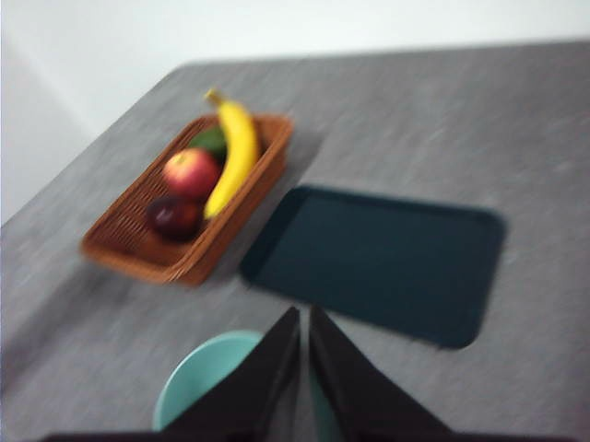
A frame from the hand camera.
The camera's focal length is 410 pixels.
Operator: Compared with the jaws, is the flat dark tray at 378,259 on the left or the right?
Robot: Right
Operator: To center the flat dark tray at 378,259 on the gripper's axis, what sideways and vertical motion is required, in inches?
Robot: Right: 3.2 inches / down: 5.1 inches
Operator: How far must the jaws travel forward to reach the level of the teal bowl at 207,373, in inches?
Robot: 7.9 inches
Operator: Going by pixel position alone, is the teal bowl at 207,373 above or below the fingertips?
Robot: Below
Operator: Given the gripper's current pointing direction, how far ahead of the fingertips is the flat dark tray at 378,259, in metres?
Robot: 0.295 metres
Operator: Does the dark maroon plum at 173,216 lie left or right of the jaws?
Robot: Left
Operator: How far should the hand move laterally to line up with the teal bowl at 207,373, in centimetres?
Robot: Left: 8.7 centimetres
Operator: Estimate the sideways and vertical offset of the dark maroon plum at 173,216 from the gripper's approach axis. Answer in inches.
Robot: Left: 6.3 inches / down: 4.4 inches
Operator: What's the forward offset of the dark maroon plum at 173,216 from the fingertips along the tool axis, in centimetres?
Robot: 38.0 centimetres
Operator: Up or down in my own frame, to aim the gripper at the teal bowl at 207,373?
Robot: Down
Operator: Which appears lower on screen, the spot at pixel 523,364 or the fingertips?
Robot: The spot at pixel 523,364
